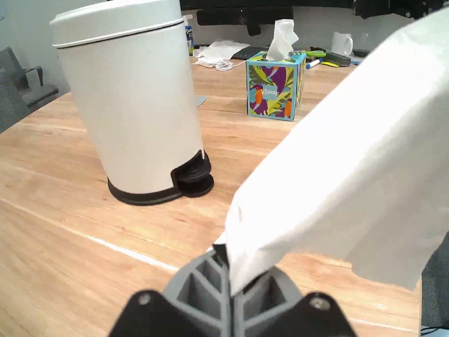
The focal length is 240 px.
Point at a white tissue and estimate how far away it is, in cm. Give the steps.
Pixel: (284, 38)
Endpoints: (278, 60), (289, 19)
Size in the image = √((289 − 278)² + (60 − 19)²) = 42 px
Real size ≈ 8.1 cm
Distance from the camera = focal length × real size / size in the image = 240 × 8.1 / 42 = 46.3 cm
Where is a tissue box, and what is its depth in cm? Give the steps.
Pixel: (275, 83)
Endpoints: (275, 60), (275, 119)
Size in the image = 119 − 60 = 59 px
Real size ≈ 12.8 cm
Distance from the camera = focal length × real size / size in the image = 240 × 12.8 / 59 = 52.1 cm
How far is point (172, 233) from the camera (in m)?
0.330
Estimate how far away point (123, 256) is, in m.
0.305
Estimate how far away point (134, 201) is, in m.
0.373
